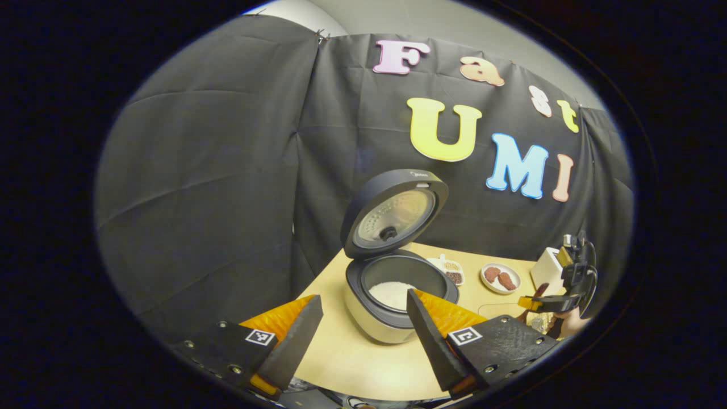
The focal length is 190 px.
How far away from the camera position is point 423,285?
0.471 meters

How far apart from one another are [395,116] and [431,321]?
88.1 cm

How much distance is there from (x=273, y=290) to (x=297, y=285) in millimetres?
235

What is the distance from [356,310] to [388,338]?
113mm

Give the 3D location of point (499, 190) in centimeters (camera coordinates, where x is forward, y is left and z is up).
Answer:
(70.8, -66.0, 10.7)

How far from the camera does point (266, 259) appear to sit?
2.573 ft

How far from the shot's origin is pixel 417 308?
107mm

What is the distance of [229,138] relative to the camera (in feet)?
1.654

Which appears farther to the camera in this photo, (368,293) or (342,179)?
(342,179)

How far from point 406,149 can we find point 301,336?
0.837m

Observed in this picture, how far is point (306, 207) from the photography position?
964 millimetres

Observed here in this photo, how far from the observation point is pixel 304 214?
0.988 metres

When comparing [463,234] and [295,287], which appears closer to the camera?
[463,234]

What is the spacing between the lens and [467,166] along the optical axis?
2.387 feet

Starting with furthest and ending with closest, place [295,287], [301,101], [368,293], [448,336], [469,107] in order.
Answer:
[295,287], [301,101], [469,107], [368,293], [448,336]

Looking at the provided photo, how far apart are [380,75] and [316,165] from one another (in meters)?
0.652

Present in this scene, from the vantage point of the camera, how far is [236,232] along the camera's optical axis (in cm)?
62.3

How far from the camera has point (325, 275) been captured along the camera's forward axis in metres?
0.609

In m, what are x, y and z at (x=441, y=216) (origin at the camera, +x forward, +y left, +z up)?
(0.830, -0.374, -0.038)

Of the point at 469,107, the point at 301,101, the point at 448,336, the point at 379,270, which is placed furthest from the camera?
the point at 301,101

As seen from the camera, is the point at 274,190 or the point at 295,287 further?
the point at 295,287

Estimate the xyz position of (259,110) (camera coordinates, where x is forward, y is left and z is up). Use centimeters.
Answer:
(57.7, 45.6, 48.7)

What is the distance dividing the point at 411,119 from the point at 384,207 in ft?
2.037
